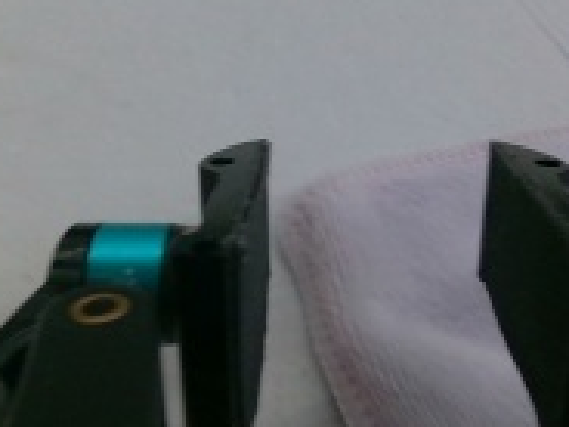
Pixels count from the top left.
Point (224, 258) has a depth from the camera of 7 centimetres.
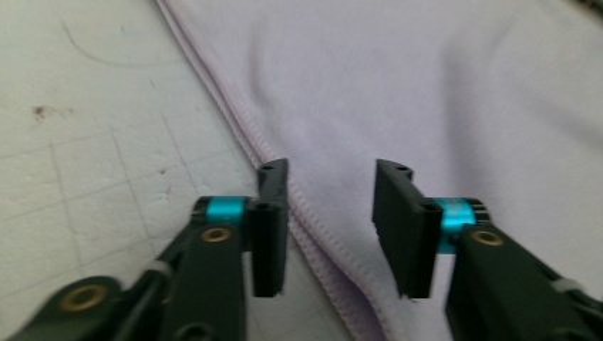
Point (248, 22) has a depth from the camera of 18 centimetres.
